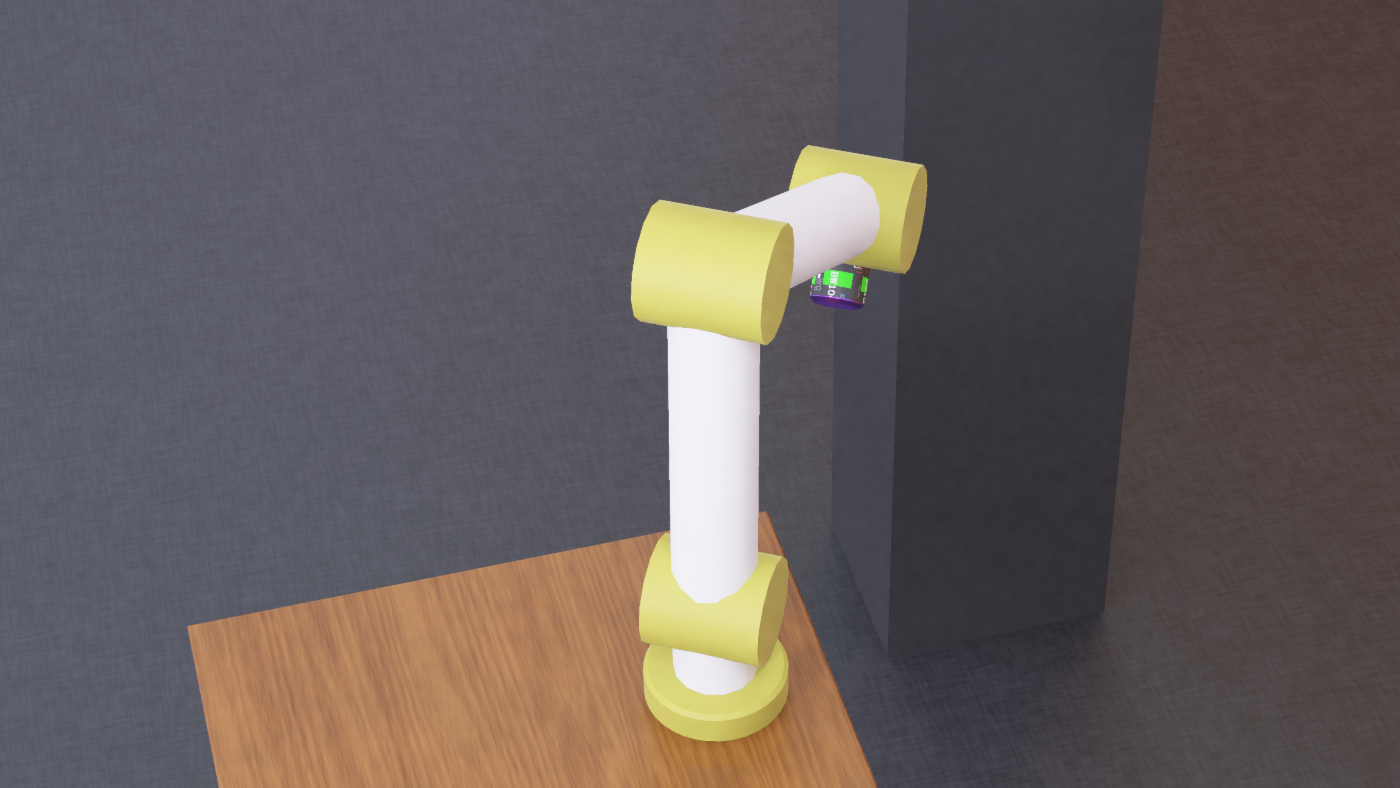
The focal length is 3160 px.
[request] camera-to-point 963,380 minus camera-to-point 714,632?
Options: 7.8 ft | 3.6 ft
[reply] 3.6 ft
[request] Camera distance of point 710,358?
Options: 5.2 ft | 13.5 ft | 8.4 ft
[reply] 8.4 ft
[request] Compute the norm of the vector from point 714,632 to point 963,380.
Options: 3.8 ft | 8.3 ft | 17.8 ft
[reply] 3.8 ft
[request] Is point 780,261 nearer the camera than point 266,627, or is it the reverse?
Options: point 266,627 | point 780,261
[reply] point 780,261
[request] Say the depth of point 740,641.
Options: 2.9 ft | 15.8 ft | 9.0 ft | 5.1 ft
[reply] 9.0 ft
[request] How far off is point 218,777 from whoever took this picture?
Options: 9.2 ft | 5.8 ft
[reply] 9.2 ft
